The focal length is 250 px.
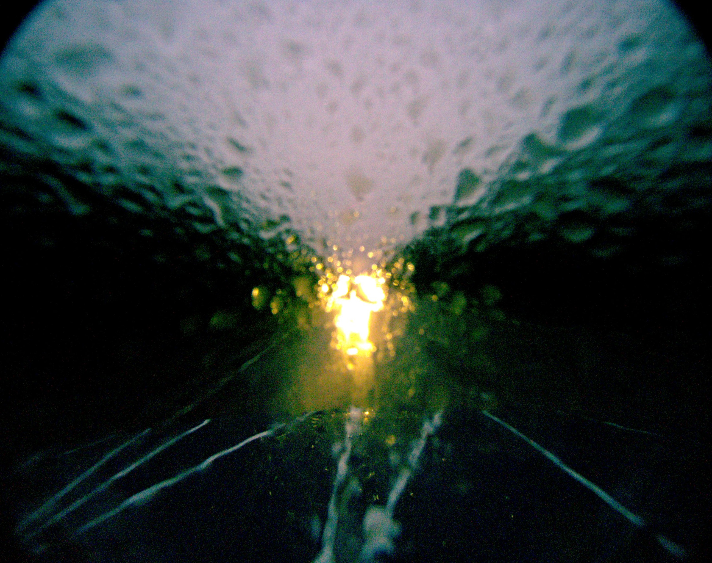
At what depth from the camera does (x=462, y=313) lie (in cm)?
1180

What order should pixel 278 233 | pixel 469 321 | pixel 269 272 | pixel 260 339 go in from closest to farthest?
pixel 260 339, pixel 469 321, pixel 269 272, pixel 278 233

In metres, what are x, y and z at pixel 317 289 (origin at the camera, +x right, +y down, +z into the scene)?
(-6.91, 0.83, 42.83)

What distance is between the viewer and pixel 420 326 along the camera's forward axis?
8.95 m

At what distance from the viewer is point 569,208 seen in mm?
15393

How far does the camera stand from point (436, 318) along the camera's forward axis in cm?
1053

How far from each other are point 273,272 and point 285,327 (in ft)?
62.5

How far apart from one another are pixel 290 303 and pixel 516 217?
23.7 m

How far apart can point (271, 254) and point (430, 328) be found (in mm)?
24638

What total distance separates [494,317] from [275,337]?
8570 mm

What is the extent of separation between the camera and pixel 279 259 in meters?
27.5

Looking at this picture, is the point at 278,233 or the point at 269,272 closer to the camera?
the point at 269,272

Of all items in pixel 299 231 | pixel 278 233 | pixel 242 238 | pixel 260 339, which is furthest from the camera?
pixel 299 231

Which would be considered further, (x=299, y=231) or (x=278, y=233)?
(x=299, y=231)

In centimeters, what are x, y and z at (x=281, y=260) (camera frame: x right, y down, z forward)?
(-831, -256, 2730)

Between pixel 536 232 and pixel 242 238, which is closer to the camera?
pixel 536 232

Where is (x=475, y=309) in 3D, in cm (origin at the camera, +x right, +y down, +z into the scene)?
(585, 126, 1237)

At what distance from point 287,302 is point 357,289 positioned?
30.3 feet

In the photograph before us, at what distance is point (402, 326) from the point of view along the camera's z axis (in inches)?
356

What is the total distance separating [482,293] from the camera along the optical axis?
61.5 feet

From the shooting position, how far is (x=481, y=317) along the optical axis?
10.4 meters

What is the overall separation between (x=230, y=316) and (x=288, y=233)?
57.2m

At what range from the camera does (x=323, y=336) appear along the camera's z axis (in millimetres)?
7756
